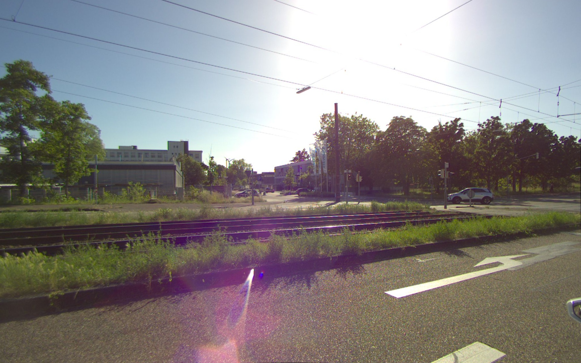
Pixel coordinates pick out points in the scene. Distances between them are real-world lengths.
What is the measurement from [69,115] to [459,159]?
1887 inches

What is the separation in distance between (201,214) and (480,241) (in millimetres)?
9911

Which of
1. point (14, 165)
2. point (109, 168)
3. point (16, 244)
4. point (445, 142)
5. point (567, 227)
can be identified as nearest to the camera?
point (16, 244)

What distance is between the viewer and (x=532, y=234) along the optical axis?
364 inches

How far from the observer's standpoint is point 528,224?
10.0 metres

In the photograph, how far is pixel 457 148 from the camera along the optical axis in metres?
49.8

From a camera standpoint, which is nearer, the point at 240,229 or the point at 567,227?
the point at 240,229

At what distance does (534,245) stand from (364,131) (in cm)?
5692

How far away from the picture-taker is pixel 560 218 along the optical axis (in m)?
11.7

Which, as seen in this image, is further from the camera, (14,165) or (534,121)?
(534,121)

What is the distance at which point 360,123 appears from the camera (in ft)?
200

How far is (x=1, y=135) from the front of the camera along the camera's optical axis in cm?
2170

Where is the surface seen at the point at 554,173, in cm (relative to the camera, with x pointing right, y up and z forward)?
(5815, 212, 6618)

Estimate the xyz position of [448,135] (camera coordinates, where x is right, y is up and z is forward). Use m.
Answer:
(24.13, 7.23, 46.06)

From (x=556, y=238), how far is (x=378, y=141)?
40.6 meters

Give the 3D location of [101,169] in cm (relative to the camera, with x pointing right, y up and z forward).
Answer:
(-2639, 185, 4119)

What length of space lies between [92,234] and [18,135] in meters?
20.5

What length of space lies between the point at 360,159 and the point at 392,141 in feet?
45.9

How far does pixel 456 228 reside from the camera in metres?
8.25

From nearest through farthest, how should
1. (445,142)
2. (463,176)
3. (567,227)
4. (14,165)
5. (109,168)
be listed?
(567,227) < (14,165) < (109,168) < (445,142) < (463,176)

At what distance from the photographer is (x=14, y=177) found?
2046cm

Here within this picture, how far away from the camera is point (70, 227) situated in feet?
30.1

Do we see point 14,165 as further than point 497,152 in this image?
No
